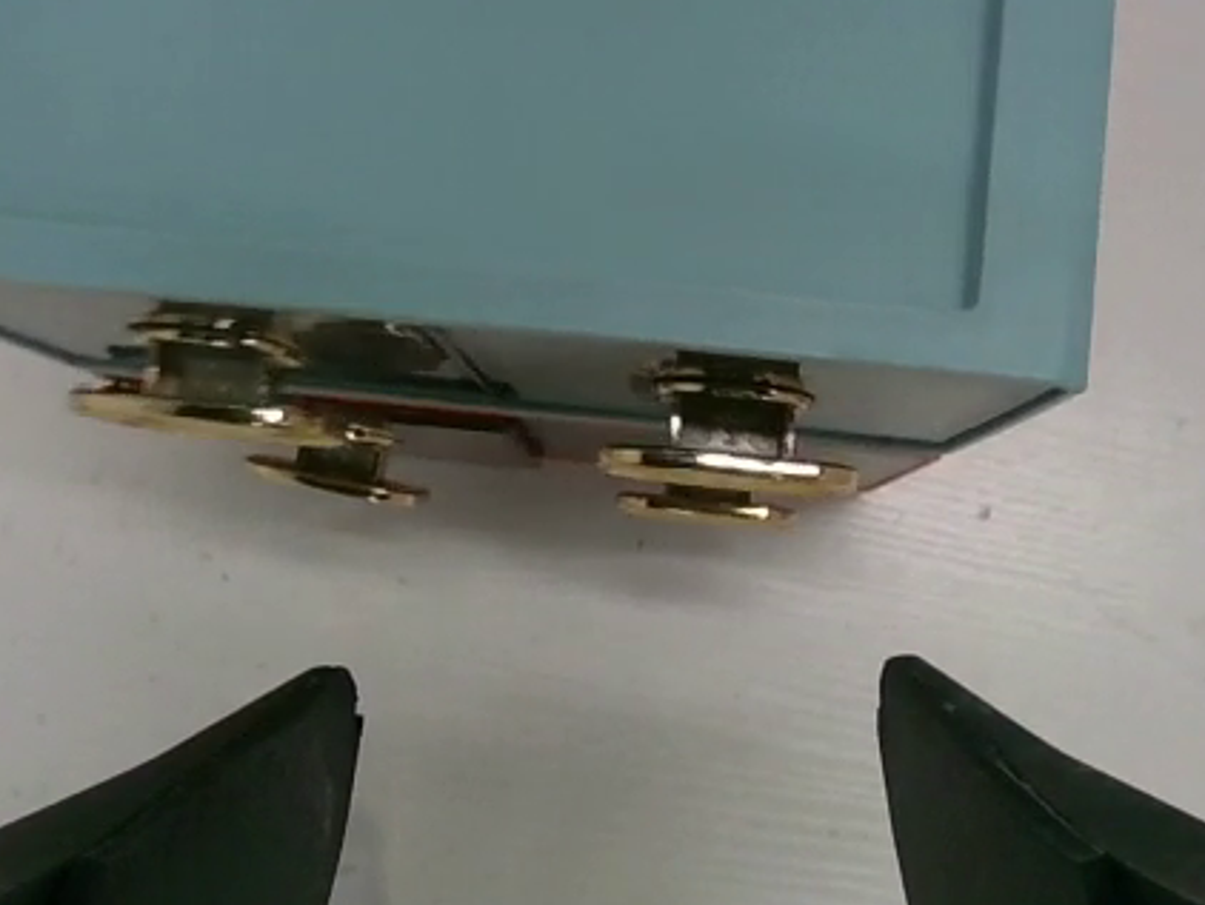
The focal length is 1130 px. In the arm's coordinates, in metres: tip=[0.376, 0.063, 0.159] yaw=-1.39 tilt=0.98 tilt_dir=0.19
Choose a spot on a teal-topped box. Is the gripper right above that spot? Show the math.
Teal-topped box: pixel (686, 158)
Where the gripper would land: (642, 675)
Error right in the picture ≈ 0.010 m
Error up in the picture ≈ 0.065 m
Picture right, in the arm's axes = (cos(yaw), sin(yaw)) = (cos(-1.39), sin(-1.39)) = (0.180, -0.984)
Picture up, in the arm's axes = (-sin(yaw), cos(yaw)) = (0.984, 0.180)
Move = error right × picture right + error up × picture up = 0.010 × (0.180, -0.984) + 0.065 × (0.984, 0.180) = (0.066, 0.002) m
Goal = tip + move = (0.376, 0.063) + (0.066, 0.002) = (0.442, 0.065) m
Distance to move = √(0.066² + 0.002²) = 0.066 m
Lined up (within 0.02 m)? 0.066 ≥ 0.02, so no
